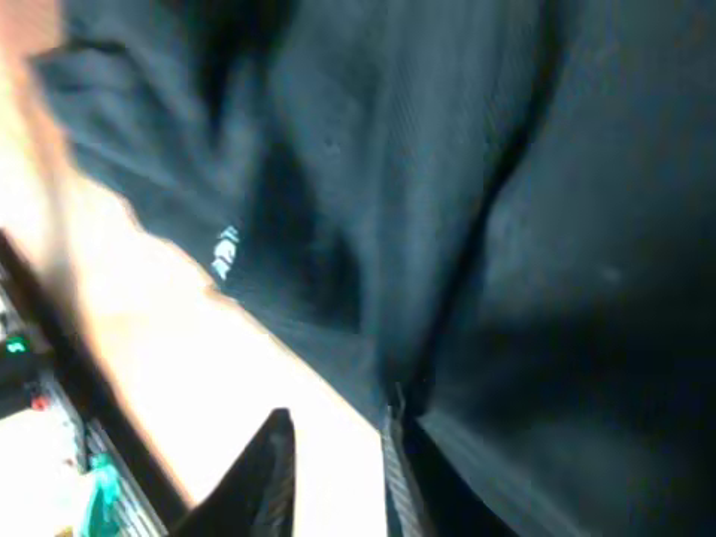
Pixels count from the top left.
How long would a straight line from pixel (671, 152) to pixel (27, 412) be (cm)? -> about 44.4cm
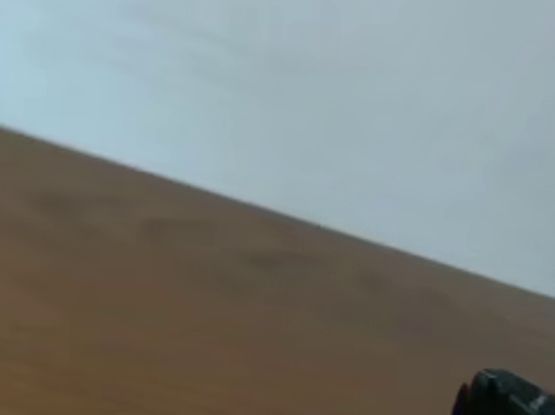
How long would a straight line from pixel (481, 195) to pixel (381, 186) be (cm)? -> about 11.8cm
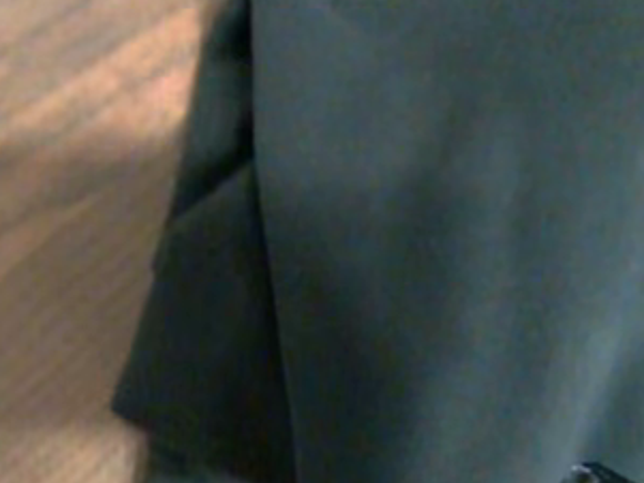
How long would a straight line from pixel (103, 3) to pixel (424, 7) be (cm)? -> about 10.0cm
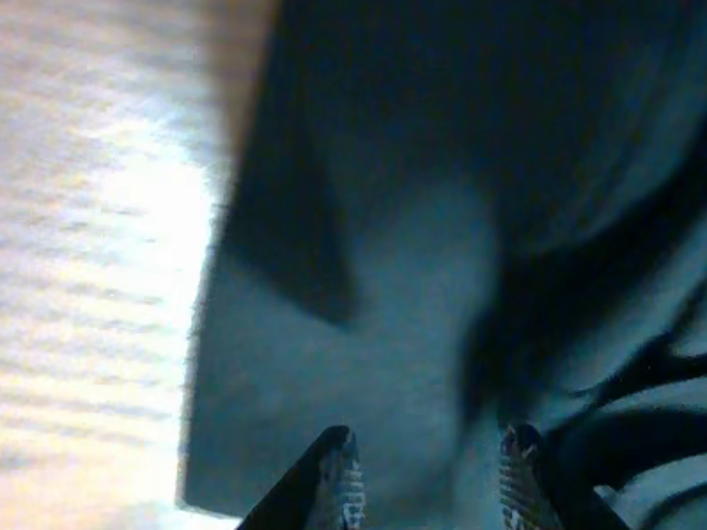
How long would a straight line from pixel (463, 511) to pixel (160, 504) be (cm)? -> about 7.2cm
